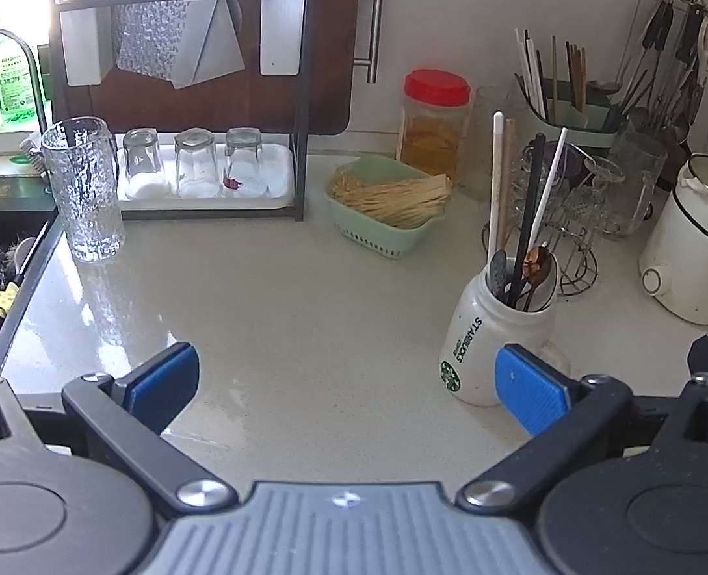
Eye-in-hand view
**What depth does the camera see the spot at (427, 45) at? (Unit: centimeters) No need to be exact. Don't use digits.**
sixty-four centimetres

**I'm trying to figure out if the spot at (238, 141) or the spot at (448, 338) is closer to the camera. Which?**
the spot at (448, 338)

**I want to know how far the spot at (30, 64) is from the camera. (Unit: centimeters) No need to be exact. Don't use digits.**
forty-nine centimetres

